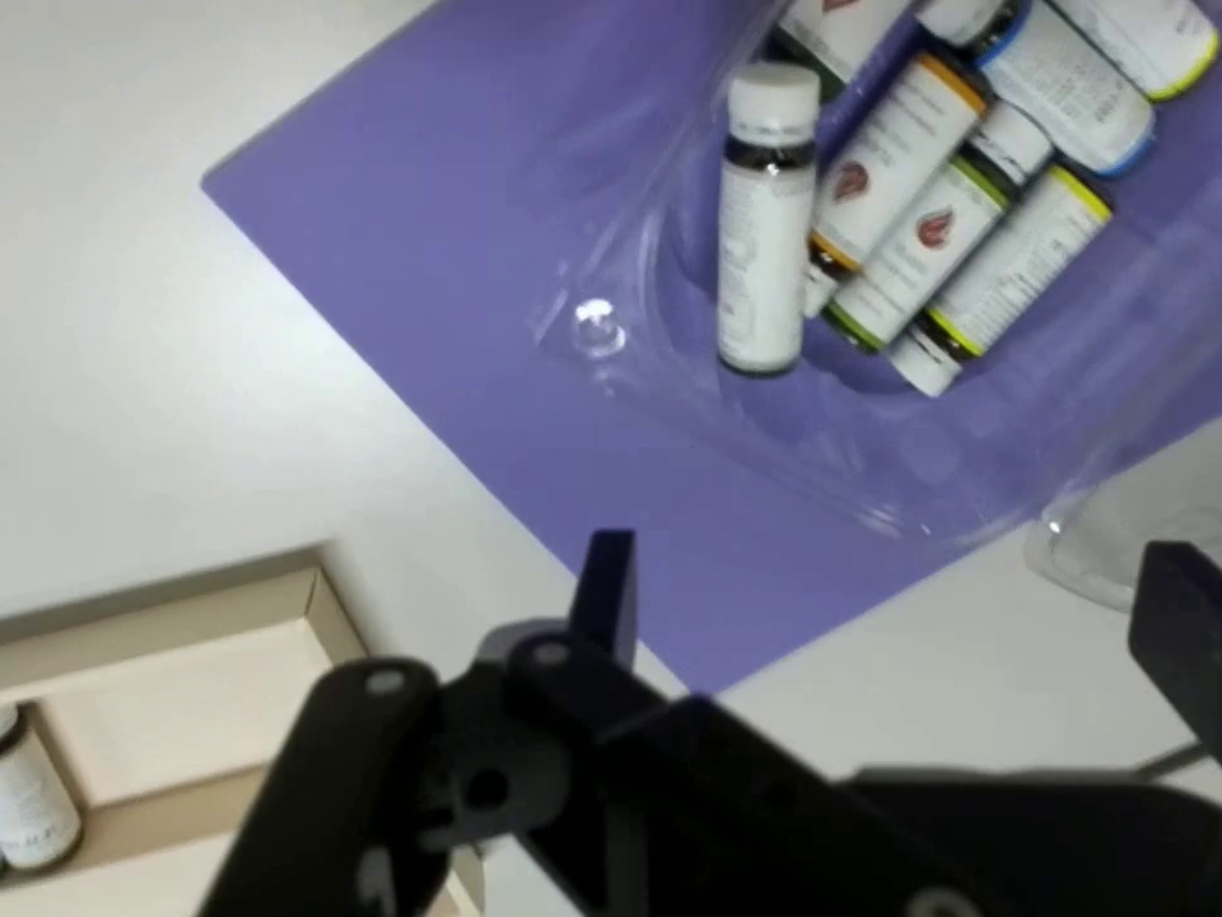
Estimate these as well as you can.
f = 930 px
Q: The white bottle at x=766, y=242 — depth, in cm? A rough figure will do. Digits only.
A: 24
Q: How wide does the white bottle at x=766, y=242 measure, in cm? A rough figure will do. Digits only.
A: 2
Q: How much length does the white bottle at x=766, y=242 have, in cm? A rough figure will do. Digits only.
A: 8
